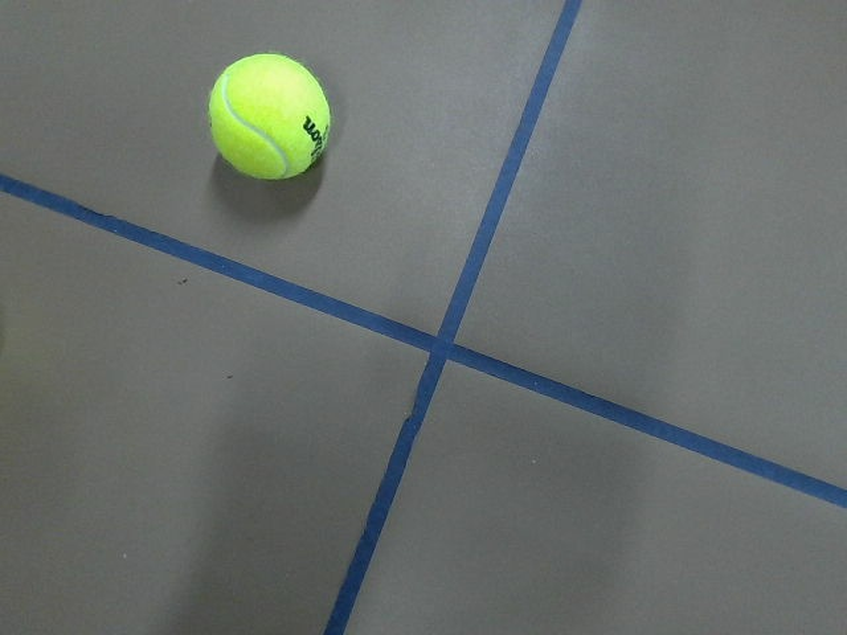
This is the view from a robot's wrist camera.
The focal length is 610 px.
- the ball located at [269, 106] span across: 0.064 m.
